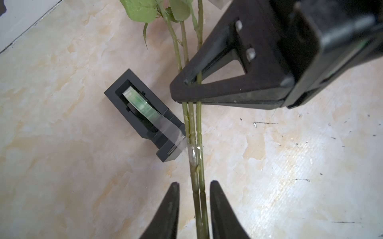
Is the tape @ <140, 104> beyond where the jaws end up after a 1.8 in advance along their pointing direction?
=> Yes.
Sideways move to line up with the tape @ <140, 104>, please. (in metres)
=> Left: 0.059 m.
